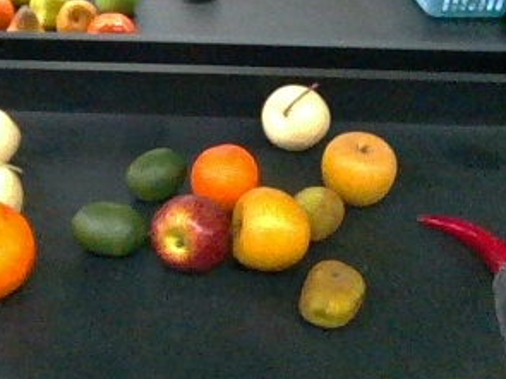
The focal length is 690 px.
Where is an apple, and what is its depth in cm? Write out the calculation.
Position in the image: (189, 232)
Opposite edges: (151, 233), (230, 233)
Apparent size = 230 - 151 = 79 px
Actual size ≈ 8.1 cm
Distance = focal length × actual size / apparent size = 690 × 8.1 / 79 = 70.7 cm
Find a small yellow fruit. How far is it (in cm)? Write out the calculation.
Position in the image: (319, 210)
Opposite edges: (313, 186), (332, 234)
Apparent size = √((332 - 313)² + (234 - 186)²) = 52 px
Actual size ≈ 5.6 cm
Distance = focal length × actual size / apparent size = 690 × 5.6 / 52 = 74.3 cm
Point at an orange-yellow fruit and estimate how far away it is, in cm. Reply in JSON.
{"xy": [268, 230], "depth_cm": 68.4}
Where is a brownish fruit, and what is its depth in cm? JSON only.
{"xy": [333, 295], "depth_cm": 63.3}
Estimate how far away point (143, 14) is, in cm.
138.0
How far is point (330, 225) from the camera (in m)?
0.743
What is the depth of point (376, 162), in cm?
78.9
